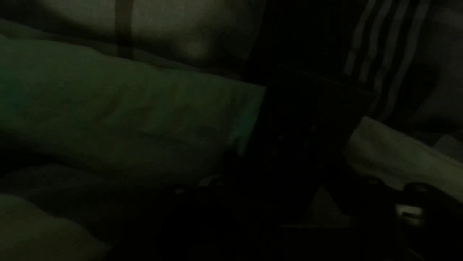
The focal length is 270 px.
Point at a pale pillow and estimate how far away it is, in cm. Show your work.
Position in the image: (144, 101)
Endpoints: (107, 175), (132, 61)
Size in pixels = sqrt((132 - 107)^2 + (175 - 61)^2) = 117 px
True size ≈ 6.8 cm
Depth = focal length * true size / size in pixels = 270 * 6.8 / 117 = 15.7 cm
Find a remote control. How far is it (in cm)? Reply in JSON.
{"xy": [308, 116], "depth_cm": 12.5}
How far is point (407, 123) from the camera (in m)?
0.189
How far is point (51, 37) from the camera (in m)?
0.156
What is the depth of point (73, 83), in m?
0.141
